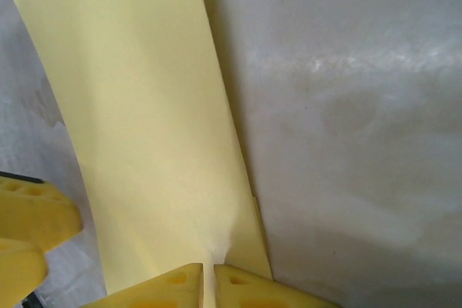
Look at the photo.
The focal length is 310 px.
Only counting the approach direction, the yellow sheet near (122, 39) is forward of the fingertip plane by 3.1 cm.
From the hand's current position, the yellow sheet is to the left.
